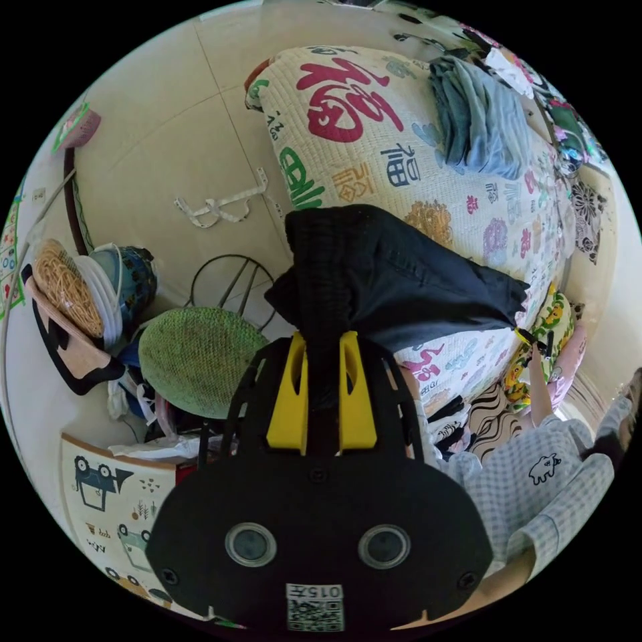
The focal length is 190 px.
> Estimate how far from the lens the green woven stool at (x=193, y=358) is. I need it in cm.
The green woven stool at (x=193, y=358) sits 28.5 centimetres from the camera.
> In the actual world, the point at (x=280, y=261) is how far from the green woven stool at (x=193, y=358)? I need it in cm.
Straight-line distance, the point at (x=280, y=261) to the green woven stool at (x=193, y=358): 47.4 centimetres.
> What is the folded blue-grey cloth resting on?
The folded blue-grey cloth is on the bed cover printed with colourful characters.
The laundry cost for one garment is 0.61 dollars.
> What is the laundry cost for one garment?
The laundry cost for one garment is 0.61 dollars.
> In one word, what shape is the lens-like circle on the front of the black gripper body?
Round
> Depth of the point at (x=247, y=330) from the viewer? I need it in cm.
The camera is separated from the point at (x=247, y=330) by 29.1 centimetres.
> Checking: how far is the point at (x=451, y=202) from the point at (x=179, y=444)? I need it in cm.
The distance separating the point at (x=451, y=202) and the point at (x=179, y=444) is roughly 91.1 centimetres.
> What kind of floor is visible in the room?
A pale tiled floor
